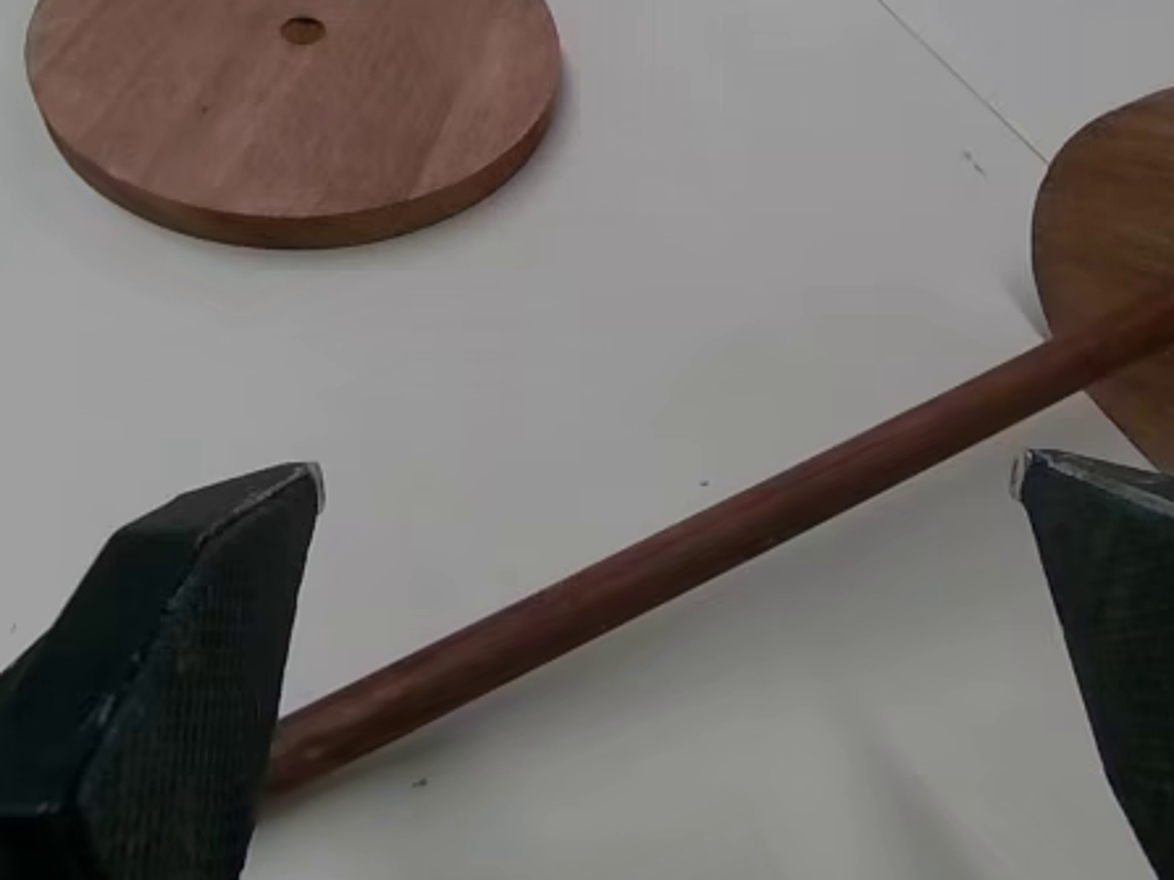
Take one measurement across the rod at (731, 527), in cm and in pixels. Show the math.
True span ~ 1.1 cm
Opposite edges: (719, 502), (747, 559)
Apparent span = sqrt((747 - 719)**2 + (559 - 502)**2) = 64 px
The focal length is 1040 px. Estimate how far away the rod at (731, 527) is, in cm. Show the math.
Depth = focal length * true span / apparent span = 1040 * 1.1 / 64 = 17.9 cm
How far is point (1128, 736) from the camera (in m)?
0.08
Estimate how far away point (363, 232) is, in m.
0.25
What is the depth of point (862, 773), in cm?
18.6
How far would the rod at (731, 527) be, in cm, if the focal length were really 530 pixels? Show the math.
Depth = focal length * true span / apparent span = 530 * 1.1 / 64 = 9.1 cm
